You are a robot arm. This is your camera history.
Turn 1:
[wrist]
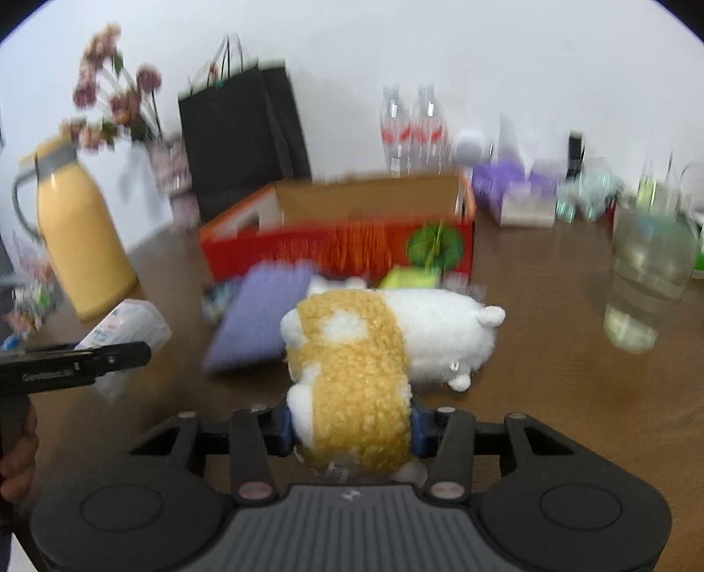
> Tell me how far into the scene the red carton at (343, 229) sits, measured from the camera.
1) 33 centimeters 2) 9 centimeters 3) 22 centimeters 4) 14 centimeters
1
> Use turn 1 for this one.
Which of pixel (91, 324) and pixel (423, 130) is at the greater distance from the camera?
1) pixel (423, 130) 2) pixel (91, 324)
1
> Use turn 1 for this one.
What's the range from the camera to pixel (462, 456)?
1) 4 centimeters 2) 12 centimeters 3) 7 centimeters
3
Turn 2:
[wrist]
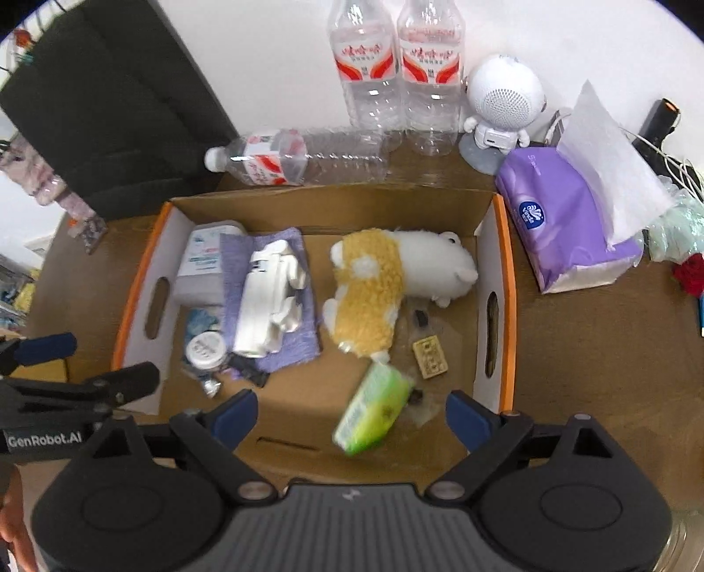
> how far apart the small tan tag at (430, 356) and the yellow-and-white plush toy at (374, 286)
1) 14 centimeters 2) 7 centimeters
2
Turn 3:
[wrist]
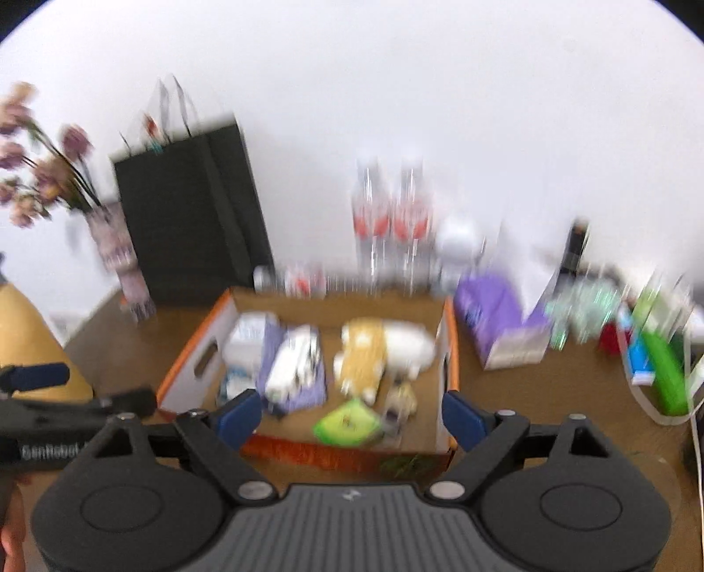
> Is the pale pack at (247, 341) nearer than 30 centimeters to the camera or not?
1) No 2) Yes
1
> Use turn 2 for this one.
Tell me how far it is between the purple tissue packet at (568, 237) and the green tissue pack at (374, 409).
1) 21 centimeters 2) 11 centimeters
1
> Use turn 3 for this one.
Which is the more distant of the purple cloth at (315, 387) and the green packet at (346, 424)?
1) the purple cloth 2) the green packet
1
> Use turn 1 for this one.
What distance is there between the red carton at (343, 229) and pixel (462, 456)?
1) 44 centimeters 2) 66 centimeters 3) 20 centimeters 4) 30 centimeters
4
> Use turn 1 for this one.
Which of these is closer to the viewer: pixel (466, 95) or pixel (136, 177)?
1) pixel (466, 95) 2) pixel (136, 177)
1
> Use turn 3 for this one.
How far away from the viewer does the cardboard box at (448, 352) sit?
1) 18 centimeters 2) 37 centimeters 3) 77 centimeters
2
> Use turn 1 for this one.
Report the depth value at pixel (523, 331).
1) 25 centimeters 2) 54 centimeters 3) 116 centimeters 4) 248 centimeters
1
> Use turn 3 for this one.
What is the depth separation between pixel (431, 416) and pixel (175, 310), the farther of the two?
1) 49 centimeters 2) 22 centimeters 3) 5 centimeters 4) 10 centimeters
2
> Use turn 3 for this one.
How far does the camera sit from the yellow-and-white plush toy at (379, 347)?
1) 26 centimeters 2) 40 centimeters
2
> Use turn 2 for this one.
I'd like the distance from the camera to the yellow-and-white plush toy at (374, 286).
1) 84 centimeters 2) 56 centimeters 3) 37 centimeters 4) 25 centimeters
4
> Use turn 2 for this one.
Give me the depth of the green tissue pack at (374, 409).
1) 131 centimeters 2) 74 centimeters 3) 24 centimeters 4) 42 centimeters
3
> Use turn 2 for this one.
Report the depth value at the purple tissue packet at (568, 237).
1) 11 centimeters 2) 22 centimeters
2
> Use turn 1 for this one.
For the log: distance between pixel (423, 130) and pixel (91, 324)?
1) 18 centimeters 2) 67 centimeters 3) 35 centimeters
2
